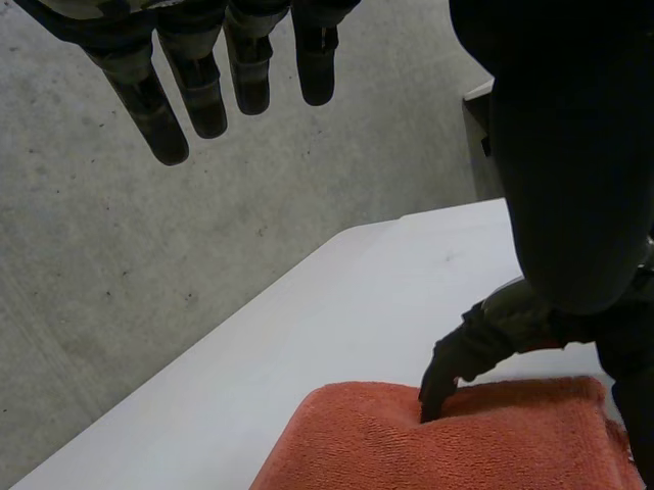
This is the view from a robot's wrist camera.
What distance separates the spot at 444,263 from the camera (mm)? 587 mm
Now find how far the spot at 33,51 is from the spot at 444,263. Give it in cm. 67.0 cm
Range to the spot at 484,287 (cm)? 48.3 cm
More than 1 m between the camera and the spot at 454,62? Yes
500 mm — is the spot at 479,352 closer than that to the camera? Yes
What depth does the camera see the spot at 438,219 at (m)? 0.777 m
